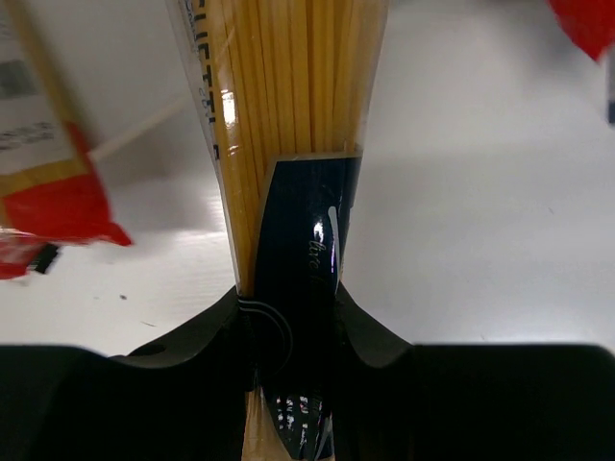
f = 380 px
Seen from the camera, the surface at (x=201, y=162) lies at a depth of 28.5 centimeters.
As the crow flies, the surface at (x=0, y=326) to the surface at (x=303, y=236) is 33.7 centimeters.
Comparing the surface at (x=303, y=236) and the surface at (x=0, y=326), the more distant object is the surface at (x=0, y=326).
